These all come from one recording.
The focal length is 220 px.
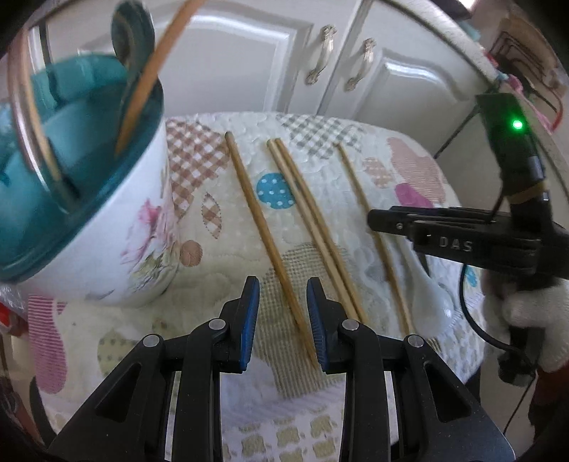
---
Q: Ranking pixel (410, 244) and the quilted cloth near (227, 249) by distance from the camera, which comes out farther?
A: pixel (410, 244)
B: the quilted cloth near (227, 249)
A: A: pixel (410, 244)
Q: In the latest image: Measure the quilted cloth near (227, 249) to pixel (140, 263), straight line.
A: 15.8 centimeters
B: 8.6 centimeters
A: B: 8.6 centimeters
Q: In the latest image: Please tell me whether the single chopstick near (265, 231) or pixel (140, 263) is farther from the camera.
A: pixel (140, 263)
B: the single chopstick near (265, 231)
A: B: the single chopstick near (265, 231)
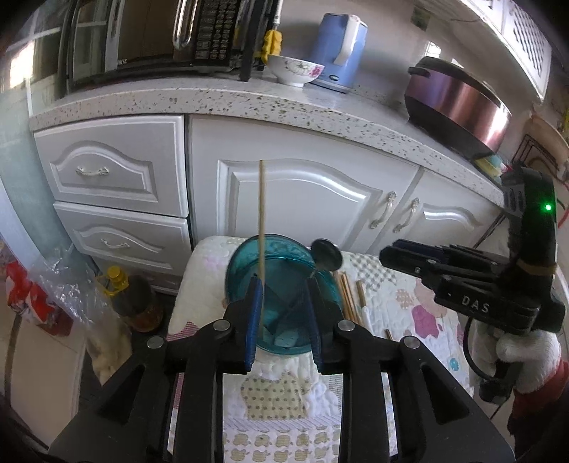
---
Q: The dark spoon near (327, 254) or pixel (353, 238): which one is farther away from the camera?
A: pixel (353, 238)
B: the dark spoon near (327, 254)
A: A: pixel (353, 238)
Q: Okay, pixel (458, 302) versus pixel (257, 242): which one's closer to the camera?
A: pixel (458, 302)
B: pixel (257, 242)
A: A: pixel (458, 302)
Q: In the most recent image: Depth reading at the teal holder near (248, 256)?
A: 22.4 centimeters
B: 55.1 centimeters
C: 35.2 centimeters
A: A: 22.4 centimeters
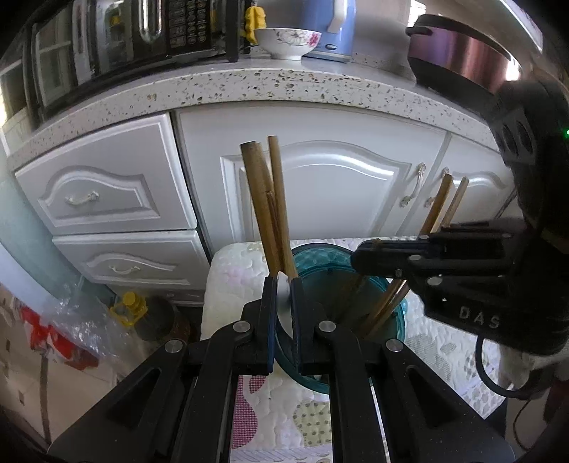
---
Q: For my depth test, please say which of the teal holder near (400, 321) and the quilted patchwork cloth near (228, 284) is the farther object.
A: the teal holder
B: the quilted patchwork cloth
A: B: the quilted patchwork cloth
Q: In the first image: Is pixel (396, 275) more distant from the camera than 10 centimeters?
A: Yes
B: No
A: A: Yes
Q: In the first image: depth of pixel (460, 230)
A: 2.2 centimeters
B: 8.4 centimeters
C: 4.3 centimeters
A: B: 8.4 centimeters
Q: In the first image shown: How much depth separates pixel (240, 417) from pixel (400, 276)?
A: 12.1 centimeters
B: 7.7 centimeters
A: B: 7.7 centimeters
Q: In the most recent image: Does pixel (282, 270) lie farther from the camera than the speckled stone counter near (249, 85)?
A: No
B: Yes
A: A: No
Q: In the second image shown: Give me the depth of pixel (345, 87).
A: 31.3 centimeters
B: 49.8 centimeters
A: B: 49.8 centimeters
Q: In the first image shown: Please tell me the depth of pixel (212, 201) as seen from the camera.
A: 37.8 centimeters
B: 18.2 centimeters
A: B: 18.2 centimeters
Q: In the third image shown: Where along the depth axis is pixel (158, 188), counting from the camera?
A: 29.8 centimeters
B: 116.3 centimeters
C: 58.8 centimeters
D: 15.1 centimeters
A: A: 29.8 centimeters
